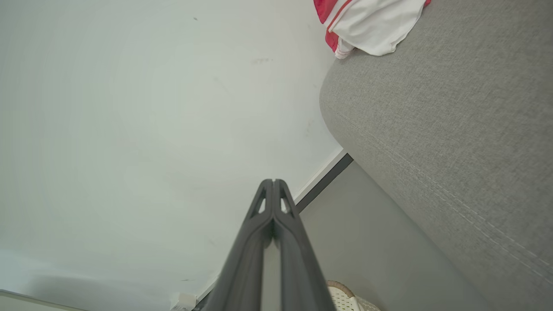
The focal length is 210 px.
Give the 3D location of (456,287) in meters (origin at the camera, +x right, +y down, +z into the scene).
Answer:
(0.338, 0.216, 0.369)

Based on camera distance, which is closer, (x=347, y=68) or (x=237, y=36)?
(x=347, y=68)

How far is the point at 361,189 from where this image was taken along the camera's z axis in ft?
2.14

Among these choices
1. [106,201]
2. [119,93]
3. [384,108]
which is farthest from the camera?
[106,201]

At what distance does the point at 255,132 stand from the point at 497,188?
542 mm

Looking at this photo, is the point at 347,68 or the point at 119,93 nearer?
the point at 347,68

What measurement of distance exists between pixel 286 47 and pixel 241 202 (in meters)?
0.50

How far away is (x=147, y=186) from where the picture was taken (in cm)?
65.3

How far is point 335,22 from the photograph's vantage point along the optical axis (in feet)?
0.98

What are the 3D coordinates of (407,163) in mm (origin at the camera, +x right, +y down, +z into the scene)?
(134, -9, 210)

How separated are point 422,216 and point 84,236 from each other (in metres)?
0.99

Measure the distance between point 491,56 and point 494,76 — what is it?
0.02 metres

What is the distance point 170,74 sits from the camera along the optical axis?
50.1 centimetres

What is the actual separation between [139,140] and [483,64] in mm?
685

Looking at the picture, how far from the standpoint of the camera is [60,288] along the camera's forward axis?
84.2 cm

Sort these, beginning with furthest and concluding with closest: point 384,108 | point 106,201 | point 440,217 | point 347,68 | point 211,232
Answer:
point 211,232, point 106,201, point 347,68, point 384,108, point 440,217

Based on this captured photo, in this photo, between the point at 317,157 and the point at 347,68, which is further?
the point at 317,157

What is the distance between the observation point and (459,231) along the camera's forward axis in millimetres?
164

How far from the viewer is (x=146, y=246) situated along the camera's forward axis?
788 mm

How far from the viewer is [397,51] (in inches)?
9.69

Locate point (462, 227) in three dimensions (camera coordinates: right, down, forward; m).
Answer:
(0.150, 0.045, 0.160)

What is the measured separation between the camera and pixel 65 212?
0.65 meters

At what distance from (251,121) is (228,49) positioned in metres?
0.18
